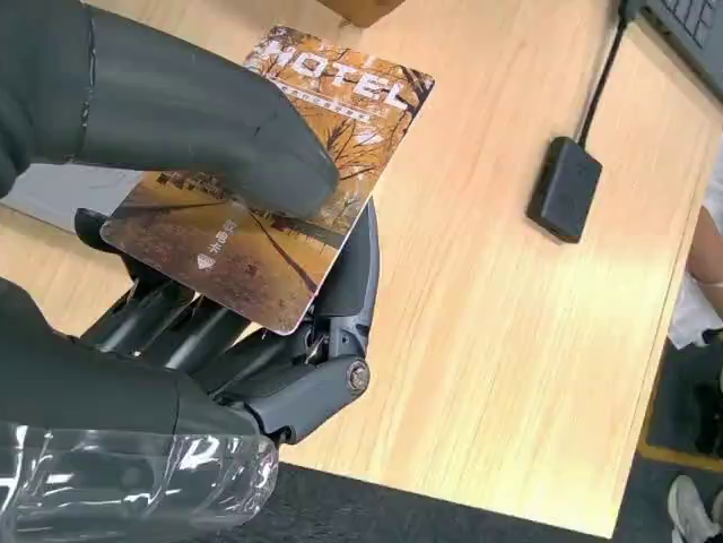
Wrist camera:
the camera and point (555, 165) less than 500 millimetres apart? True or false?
true
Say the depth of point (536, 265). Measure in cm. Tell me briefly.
Along the camera's viewing axis, point (536, 265) is 38.5 centimetres out.
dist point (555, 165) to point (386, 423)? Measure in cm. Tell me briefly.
Point (386, 423) lies at a distance from point (555, 165) of about 22.7 centimetres.
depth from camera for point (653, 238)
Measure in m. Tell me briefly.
From the viewpoint of this photo, point (653, 238) is 0.469 metres away.
